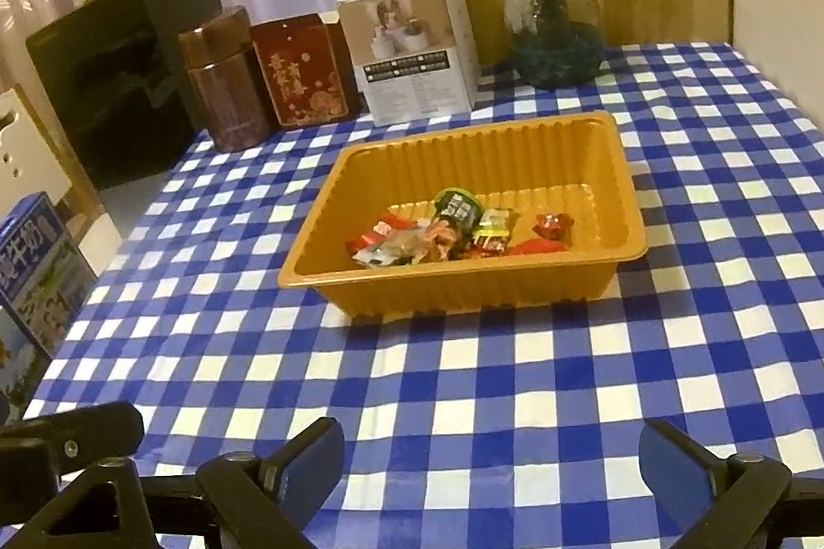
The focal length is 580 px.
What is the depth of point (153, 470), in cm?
36.9
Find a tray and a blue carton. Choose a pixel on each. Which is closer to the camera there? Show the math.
Tray: pixel (559, 161), depth ~ 53.7 cm
Blue carton: pixel (30, 266), depth ~ 79.9 cm
Comparison: 53.7 < 79.9
Closer to the camera: tray
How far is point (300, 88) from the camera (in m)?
0.716
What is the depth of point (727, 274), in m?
0.429
